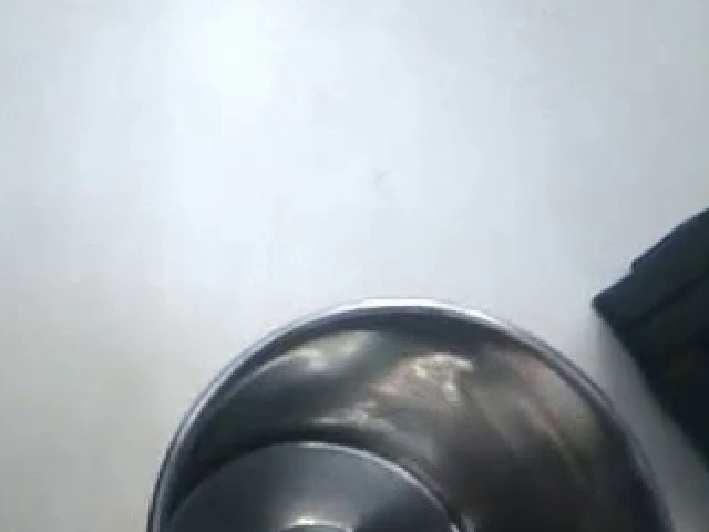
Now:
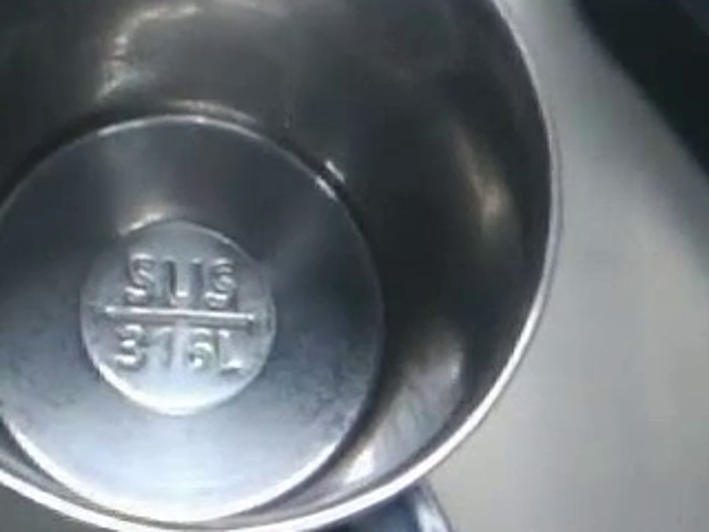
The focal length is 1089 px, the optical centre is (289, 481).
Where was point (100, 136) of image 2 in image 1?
[264, 453]
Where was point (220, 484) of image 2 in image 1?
out of view
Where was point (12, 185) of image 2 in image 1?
[190, 487]
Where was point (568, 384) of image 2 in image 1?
out of view
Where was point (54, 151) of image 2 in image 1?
[226, 462]
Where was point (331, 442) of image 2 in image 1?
out of view
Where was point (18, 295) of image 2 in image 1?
out of view
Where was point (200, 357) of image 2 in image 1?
out of view
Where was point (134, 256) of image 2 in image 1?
out of view
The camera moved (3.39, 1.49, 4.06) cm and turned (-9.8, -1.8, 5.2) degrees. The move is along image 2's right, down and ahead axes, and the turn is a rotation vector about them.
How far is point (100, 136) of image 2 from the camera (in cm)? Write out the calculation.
Same point in image 1: (264, 453)
Lens distortion: small
Without the rotation = (264, 453) rotated by (9.8, 1.8, -5.2) degrees = (287, 265)
Disparity in x = 287 - 100 = 187 px
Pixels from centre = 287 - 289 = -2 px
Depth = (focal length · move right - pixels from centre · move ahead) / disparity = (1089 · 3.39 - (-2) · 4.06) / 187 = (3691.71 - (-8.12)) / 187 = 3699.83 / 187 = 19.8 cm
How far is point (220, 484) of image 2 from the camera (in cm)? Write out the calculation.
Same point in image 1: out of view, so can't triangulate
Depth ≈ 19.8 cm
